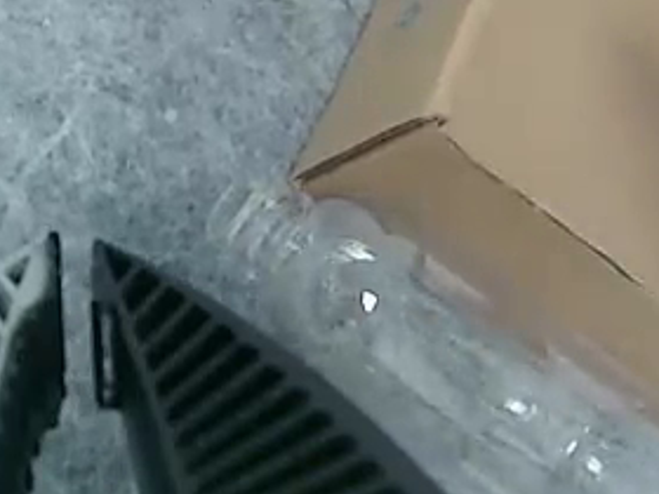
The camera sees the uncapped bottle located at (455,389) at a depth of 230 millimetres.
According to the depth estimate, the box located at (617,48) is 332 millimetres from the camera.
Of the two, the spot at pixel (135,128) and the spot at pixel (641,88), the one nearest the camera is the spot at pixel (135,128).
